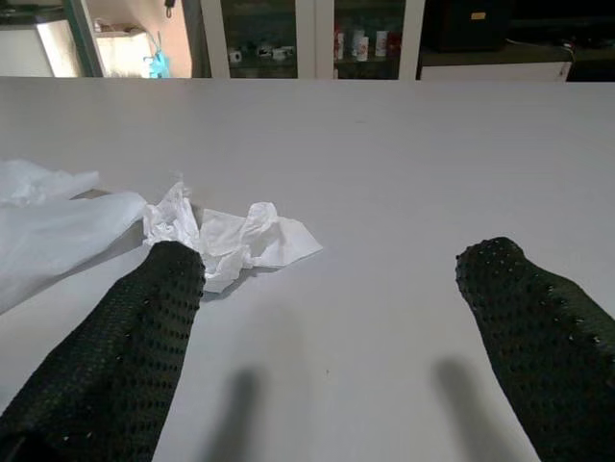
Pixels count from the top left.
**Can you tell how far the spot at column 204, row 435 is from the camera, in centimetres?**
13.0 cm

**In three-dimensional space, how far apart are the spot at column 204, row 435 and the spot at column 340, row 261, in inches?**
4.2 in

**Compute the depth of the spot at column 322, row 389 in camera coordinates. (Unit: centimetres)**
14.3 cm

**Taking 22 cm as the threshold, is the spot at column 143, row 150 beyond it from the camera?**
yep

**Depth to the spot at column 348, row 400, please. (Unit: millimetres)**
138 mm

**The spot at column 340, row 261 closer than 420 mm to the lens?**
yep

